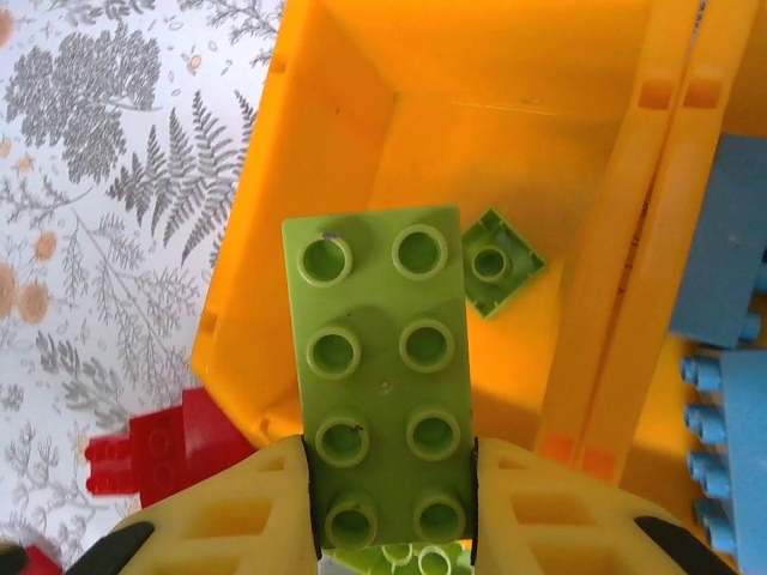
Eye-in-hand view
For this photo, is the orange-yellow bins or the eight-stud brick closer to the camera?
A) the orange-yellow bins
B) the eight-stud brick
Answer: B
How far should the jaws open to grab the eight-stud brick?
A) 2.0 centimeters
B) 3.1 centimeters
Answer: B
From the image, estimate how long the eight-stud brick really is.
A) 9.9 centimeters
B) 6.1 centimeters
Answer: B
